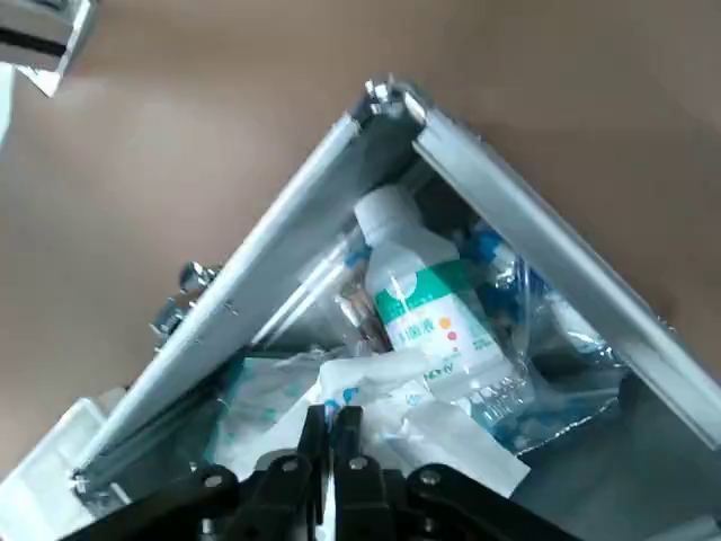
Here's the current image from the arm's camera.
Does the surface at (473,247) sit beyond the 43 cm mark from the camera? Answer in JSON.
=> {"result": false}
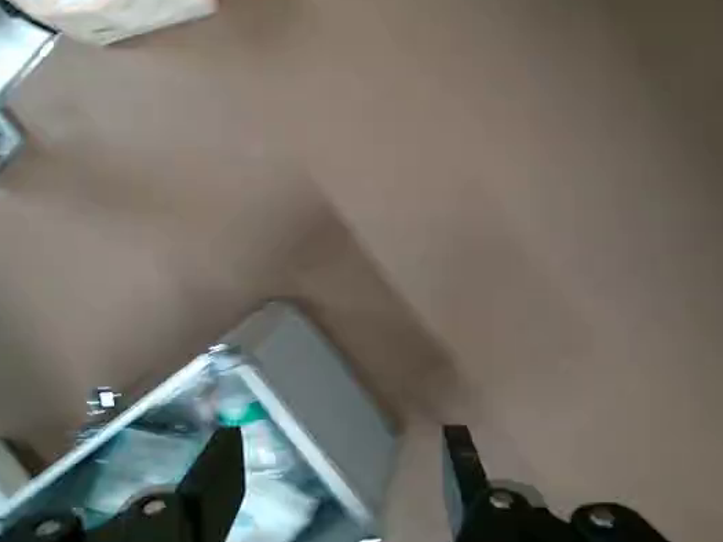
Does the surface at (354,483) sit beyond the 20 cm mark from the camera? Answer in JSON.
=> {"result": true}
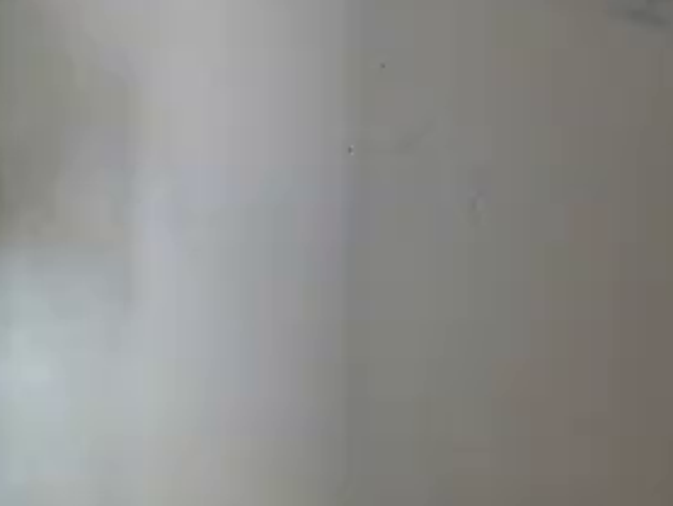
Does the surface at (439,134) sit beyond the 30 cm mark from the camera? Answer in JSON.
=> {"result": true}
